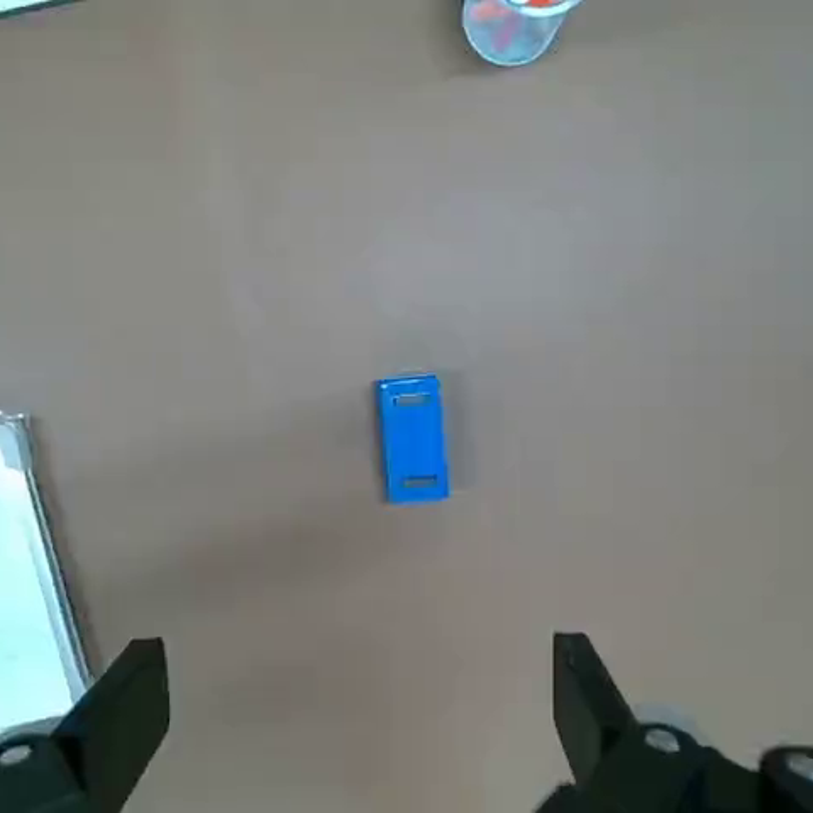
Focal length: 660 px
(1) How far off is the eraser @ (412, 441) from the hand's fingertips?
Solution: 0.401 m
